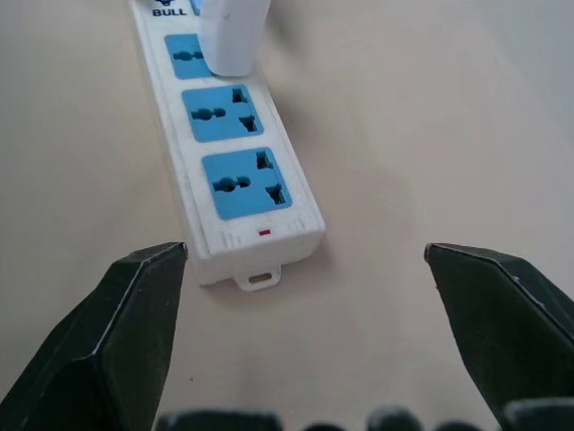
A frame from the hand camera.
From where this photo was taken, how far away is pixel (169,112)? Give it in cm. Digits only.
18.8
Give the range difference of pixel (222,156) relative to pixel (177,278). Give it in cm. Digits only.
8.5
distance from pixel (111,361) to pixel (169,112)? Give it in cm. Digits only.
15.0
Which is nearest the camera out of pixel (205,225) and pixel (255,81)?
pixel (205,225)
What depth would a depth sensor at the camera report for pixel (111,361)? Give it in cm. Digits only.
6.0
From the camera, how far is pixel (233,273)? Give it in cm. Digits only.
18.2
How far is pixel (205,225) away from pixel (177,278)? Give it in cm. Digits only.
6.8
